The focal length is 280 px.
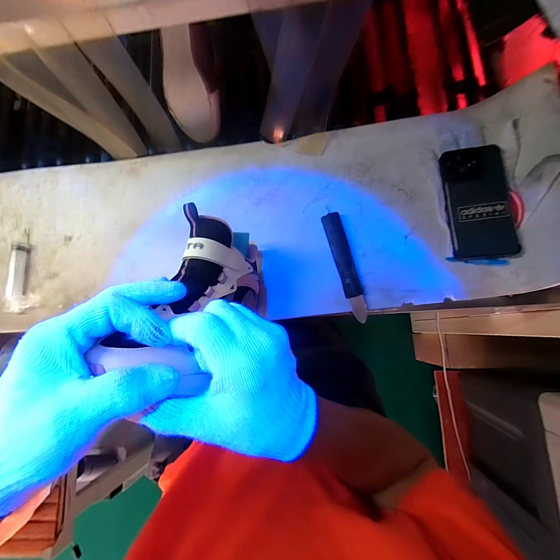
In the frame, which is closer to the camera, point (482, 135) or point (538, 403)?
point (482, 135)

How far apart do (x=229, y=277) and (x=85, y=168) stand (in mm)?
404

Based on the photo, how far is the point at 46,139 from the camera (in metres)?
0.587

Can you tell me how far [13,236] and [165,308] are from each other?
0.456 m

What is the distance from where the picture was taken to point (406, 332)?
1068 mm

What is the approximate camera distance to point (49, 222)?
19.38 inches

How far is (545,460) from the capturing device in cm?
55.8

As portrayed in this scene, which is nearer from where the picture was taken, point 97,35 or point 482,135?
point 97,35

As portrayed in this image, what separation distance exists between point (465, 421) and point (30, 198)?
4.276 ft

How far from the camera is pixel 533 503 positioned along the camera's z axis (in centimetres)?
59.8

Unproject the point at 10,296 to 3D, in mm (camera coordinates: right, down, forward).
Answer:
(-448, 27, 457)

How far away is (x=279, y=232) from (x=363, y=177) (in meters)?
0.158

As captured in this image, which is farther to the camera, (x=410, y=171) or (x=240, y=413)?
(x=410, y=171)

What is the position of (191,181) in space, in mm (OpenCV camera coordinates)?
(-153, -170, 472)

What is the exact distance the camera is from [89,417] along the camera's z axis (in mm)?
163

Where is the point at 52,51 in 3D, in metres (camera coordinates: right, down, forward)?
(-0.262, -0.263, 0.317)

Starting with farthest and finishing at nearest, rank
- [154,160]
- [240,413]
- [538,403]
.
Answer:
[538,403], [154,160], [240,413]

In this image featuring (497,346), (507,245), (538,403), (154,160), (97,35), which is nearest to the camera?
(97,35)

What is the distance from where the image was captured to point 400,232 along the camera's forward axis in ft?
1.369

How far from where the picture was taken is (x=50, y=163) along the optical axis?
56.8 centimetres

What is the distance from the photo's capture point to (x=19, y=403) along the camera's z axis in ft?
0.525

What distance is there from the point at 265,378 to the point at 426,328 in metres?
0.884

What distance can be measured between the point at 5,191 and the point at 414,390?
1291 mm
